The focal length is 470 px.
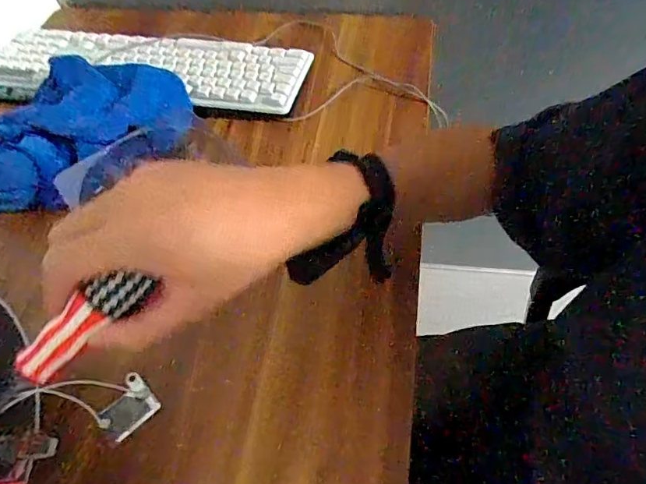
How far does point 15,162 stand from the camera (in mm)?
539

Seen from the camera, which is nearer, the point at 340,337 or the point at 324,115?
the point at 340,337

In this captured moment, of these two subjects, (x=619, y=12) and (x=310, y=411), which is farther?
(x=619, y=12)

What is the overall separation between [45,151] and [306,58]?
32.5 cm

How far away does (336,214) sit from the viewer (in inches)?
11.83

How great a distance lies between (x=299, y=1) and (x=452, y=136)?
0.993 feet

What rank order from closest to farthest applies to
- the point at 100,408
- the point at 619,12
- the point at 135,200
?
the point at 135,200 → the point at 100,408 → the point at 619,12

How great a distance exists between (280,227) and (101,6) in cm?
73.2

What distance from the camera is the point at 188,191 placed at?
27.0 centimetres

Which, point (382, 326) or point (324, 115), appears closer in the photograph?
point (382, 326)

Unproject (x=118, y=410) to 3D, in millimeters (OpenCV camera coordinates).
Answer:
(-167, 139, 403)

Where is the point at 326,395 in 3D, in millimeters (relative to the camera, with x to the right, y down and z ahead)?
(4, 136, 413)

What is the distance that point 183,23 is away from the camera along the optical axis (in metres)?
0.793

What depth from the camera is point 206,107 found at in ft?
1.980

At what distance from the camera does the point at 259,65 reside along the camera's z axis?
2.066 feet

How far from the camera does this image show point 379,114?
60.0cm

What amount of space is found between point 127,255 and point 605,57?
0.685 m

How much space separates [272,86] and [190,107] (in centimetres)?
10.4

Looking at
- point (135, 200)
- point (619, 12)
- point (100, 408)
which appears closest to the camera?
point (135, 200)

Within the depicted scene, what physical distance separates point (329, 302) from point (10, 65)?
58.5 cm

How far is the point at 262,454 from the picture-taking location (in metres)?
0.389

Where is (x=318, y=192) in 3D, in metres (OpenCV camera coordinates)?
(-0.002, -0.031, 0.304)

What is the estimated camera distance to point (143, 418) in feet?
1.329
